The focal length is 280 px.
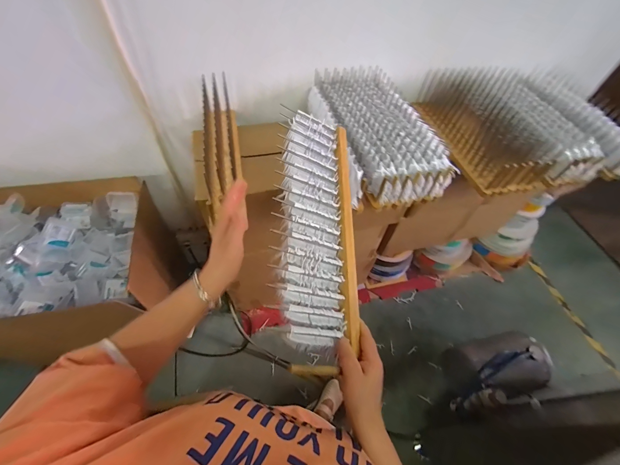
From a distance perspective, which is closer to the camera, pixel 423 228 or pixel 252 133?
pixel 252 133

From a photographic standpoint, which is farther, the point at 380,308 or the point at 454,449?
the point at 380,308

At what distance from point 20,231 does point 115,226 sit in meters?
0.26

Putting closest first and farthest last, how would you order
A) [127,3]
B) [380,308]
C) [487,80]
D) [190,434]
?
[190,434], [127,3], [487,80], [380,308]

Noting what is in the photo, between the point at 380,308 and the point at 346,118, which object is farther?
the point at 380,308

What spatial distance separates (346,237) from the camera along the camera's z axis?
0.48 meters

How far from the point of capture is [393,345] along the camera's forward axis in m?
1.43

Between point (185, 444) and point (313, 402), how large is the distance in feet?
3.75

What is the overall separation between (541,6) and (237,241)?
1.70 m

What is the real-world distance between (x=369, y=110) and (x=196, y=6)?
0.53m

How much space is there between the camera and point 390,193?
2.356ft

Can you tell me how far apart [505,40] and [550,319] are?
56.99 inches

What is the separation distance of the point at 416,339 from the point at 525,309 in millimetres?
711

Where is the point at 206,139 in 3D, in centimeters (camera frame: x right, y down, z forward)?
(-24.1, -21.7, 65.3)

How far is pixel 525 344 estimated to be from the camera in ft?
3.91

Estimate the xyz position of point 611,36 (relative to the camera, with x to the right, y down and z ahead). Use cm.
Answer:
(120.1, -78.2, 111.8)

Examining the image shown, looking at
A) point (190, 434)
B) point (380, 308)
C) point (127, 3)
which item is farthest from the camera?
point (380, 308)

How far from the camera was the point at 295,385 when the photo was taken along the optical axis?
1.28 m

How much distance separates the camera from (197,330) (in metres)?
1.35

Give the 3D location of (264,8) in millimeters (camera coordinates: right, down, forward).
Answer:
(-127, -622, 778)

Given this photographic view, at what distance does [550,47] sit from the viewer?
125.2 cm

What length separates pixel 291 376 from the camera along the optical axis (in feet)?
4.18

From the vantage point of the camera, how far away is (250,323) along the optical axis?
140.2 centimetres
